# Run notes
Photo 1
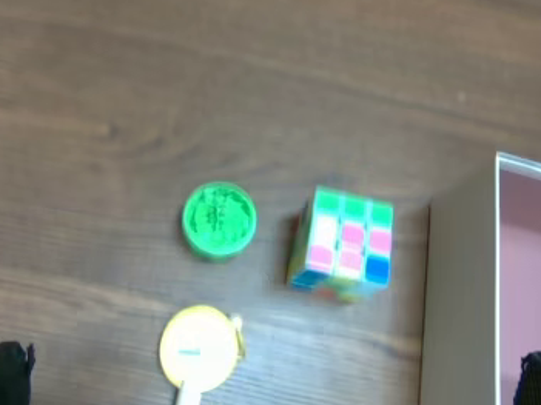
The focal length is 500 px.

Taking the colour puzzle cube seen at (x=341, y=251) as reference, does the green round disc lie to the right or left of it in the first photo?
left
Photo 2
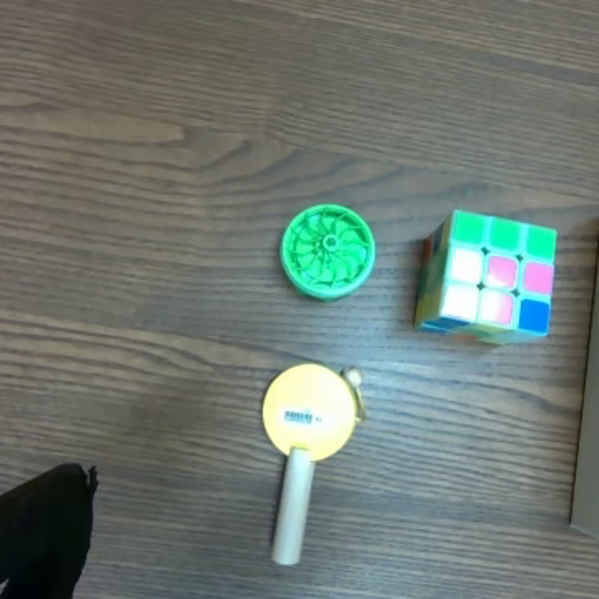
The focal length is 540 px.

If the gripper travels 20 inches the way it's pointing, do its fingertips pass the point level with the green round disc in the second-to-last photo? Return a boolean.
True
